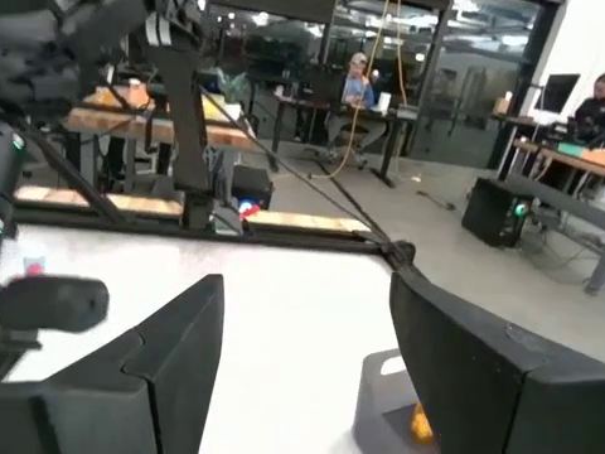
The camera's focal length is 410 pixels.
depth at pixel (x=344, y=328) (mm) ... 580
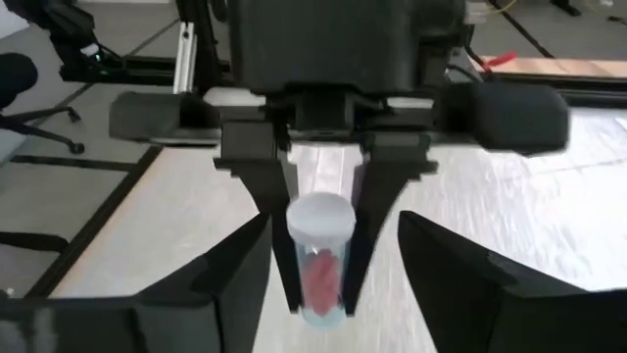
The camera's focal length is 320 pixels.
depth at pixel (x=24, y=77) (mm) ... 1701
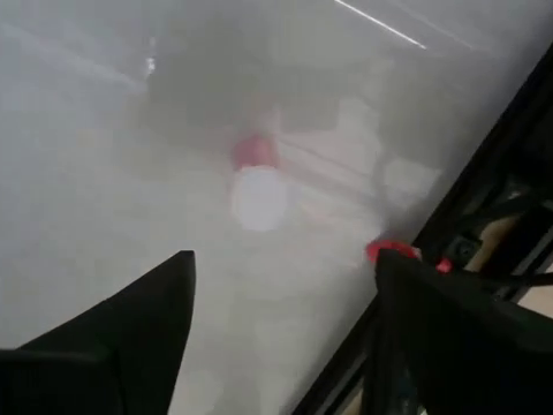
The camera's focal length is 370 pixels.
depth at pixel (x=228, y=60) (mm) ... 180
